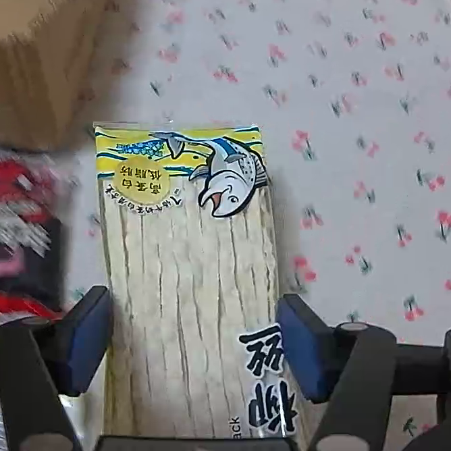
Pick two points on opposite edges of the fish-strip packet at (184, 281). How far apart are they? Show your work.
Actual span ≈ 5.2 cm
Edges: (108, 284), (279, 278)
Apparent span = √((279 - 108)² + (284 - 278)²) = 171 px
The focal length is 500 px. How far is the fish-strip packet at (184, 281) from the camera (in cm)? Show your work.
Distance from the camera = focal length × actual span / apparent span = 500 × 5.2 / 171 = 15.2 cm
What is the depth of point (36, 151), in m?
0.250
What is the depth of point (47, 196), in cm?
22.5
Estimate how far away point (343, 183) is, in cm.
25.1
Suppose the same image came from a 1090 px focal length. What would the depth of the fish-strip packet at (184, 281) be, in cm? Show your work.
Distance from the camera = focal length × actual span / apparent span = 1090 × 5.2 / 171 = 33.1 cm
